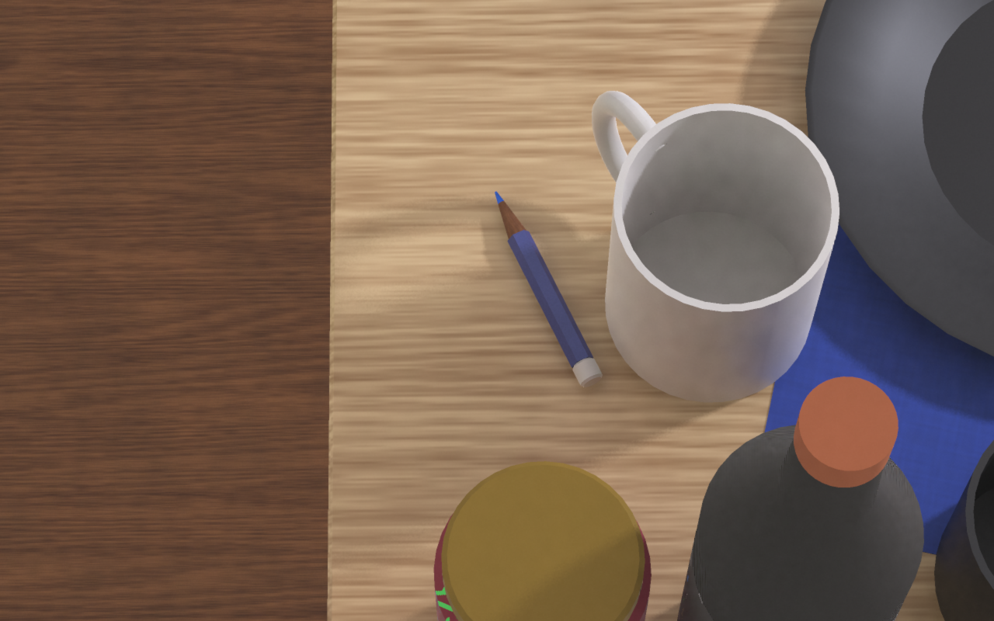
**Question:** How far is the pencil located at (550, 298) from me, looking through this camera? Answer in a sentence.
**Answer:** Seen from the camera, the pencil located at (550, 298) lies at a depth of 121 centimetres.

**Question:** Find the depth of the mug located at (715, 242). Answer in a sentence.
**Answer:** The mug located at (715, 242) has a depth from the camera of 123 centimetres.

**Question:** I want to know how far the bottle located at (809, 519) is from the camera. Answer in a sentence.
**Answer:** From the viewpoint of this photo, the bottle located at (809, 519) is 93 centimetres away.

**Question:** Estimate depth: the point at (891, 57). Answer in a sentence.
**Answer:** From the viewpoint of this photo, the point at (891, 57) is 125 centimetres away.

**Question:** please estimate depth for the point at (493, 289)
Answer in a sentence.
**Answer:** The z-distance from the camera to the point at (493, 289) is 123 centimetres.

**Question:** camera to the point at (92, 161) distance pls
Answer in a sentence.
**Answer:** The distance from the camera to the point at (92, 161) is 227 centimetres.

**Question:** How far from the pencil located at (550, 298) is the bottle located at (809, 519)? Answer in a sentence.
**Answer:** The bottle located at (809, 519) and the pencil located at (550, 298) sit about 30 centimetres from each other.

**Question:** At what distance from the camera does the point at (503, 311) appear? Answer in a sentence.
**Answer:** The camera depth at the point at (503, 311) is 122 centimetres.

